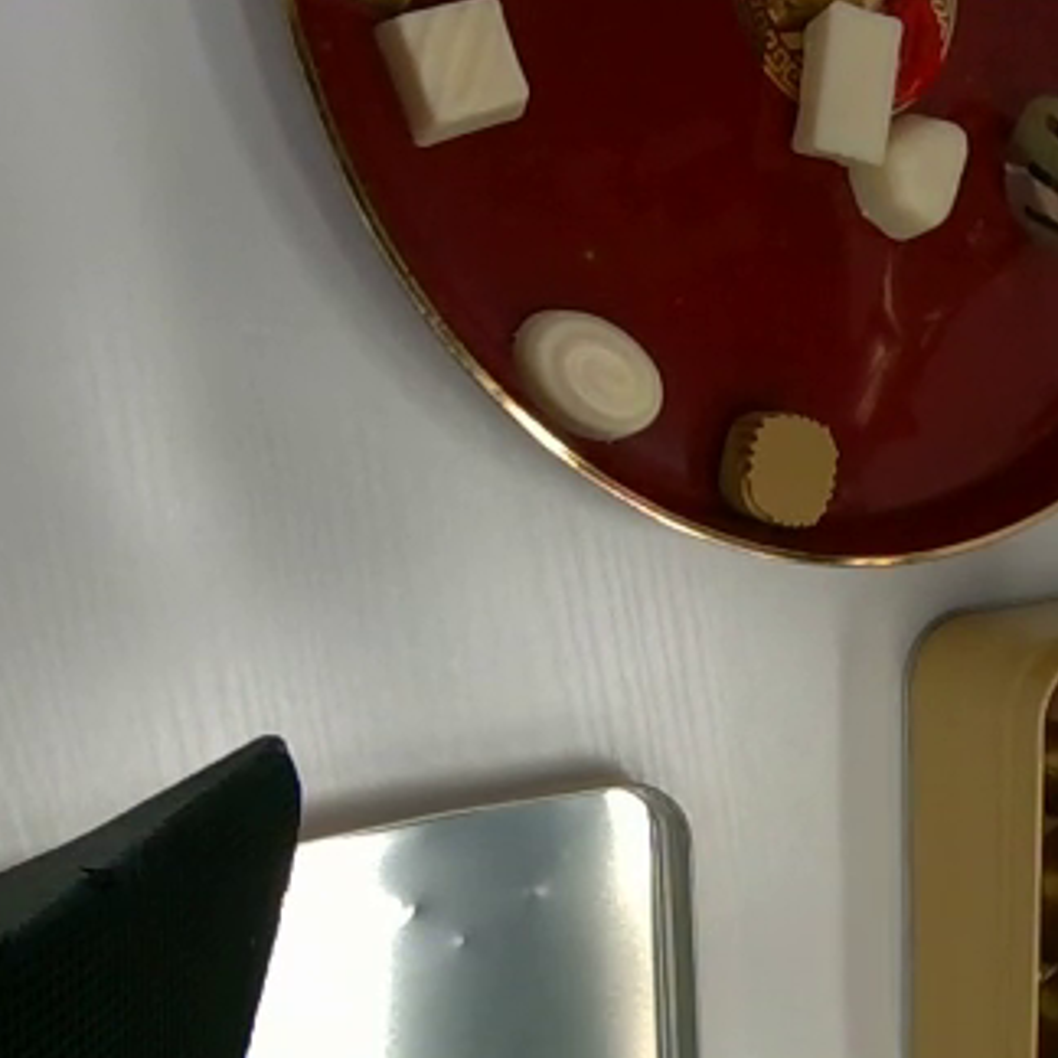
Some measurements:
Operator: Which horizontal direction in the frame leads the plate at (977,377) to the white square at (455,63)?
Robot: left
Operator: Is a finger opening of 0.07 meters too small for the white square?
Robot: No
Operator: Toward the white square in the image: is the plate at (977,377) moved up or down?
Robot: up
